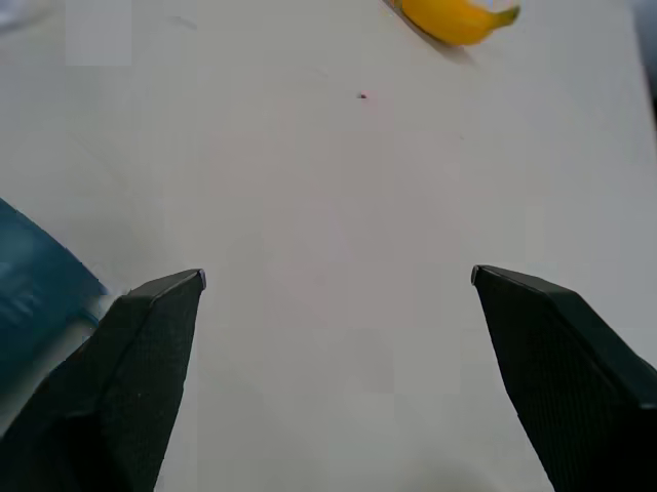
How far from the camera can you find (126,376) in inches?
2.42

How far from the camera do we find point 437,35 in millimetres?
348

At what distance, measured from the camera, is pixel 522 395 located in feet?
0.27

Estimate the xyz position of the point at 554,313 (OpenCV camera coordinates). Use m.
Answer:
(0.039, 0.011, 0.068)

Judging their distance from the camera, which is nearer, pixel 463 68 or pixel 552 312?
pixel 552 312

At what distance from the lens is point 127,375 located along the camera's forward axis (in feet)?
0.20

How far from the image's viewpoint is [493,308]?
3.58 inches

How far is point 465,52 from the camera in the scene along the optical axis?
0.36 meters

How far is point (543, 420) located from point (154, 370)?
0.07 metres

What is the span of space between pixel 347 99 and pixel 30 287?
0.703ft

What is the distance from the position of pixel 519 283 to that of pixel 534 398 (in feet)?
0.07

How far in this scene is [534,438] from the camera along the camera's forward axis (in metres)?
0.08

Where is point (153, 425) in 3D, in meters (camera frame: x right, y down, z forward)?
(-0.030, 0.032, 0.070)

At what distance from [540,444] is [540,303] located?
0.03 metres

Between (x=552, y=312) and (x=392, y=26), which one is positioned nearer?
(x=552, y=312)

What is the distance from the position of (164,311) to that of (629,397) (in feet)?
0.25

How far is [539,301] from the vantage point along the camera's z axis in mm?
72

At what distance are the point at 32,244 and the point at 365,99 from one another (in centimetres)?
22.1

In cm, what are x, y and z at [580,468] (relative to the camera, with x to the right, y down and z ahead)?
(4.2, 3.6, 6.5)

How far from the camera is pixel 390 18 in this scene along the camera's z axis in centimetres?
33.9
